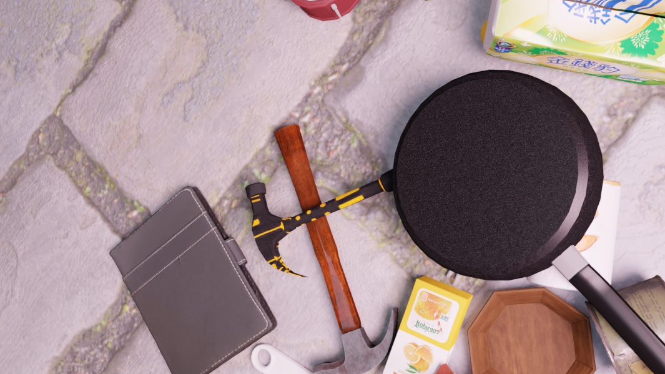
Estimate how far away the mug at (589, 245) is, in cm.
56.6
